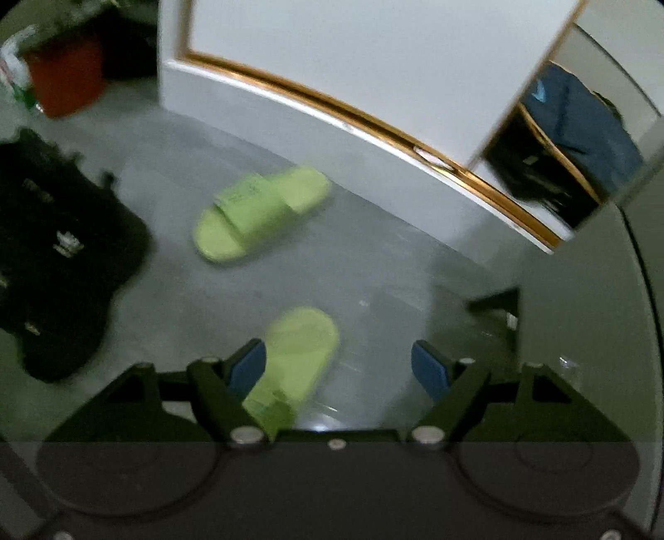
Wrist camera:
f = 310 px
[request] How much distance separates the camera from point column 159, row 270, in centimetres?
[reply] 38.4 centimetres.
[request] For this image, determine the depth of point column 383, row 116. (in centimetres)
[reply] That's 43.5 centimetres.
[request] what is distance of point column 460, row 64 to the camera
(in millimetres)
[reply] Close to 317 millimetres.
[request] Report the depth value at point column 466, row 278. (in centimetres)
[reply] I'd say 47.2 centimetres.
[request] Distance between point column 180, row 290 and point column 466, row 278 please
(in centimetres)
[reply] ~42.8 centimetres
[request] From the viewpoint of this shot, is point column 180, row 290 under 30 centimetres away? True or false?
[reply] False
